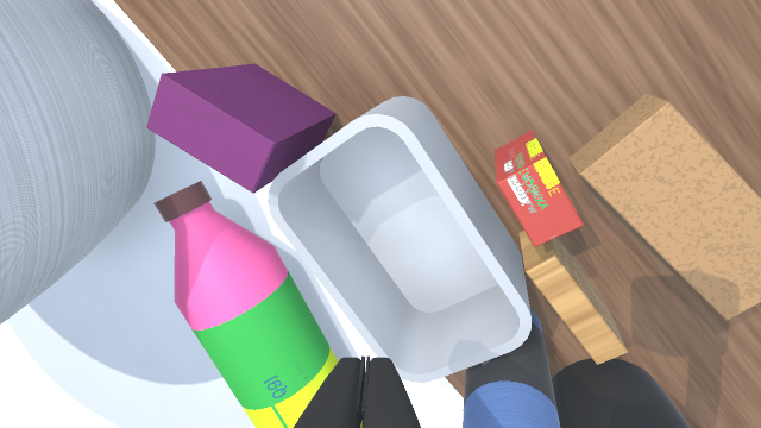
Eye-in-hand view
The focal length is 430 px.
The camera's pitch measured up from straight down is 25 deg.
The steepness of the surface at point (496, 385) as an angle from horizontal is 89 deg.
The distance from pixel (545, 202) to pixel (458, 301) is 4 inches.
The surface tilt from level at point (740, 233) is 0 deg.
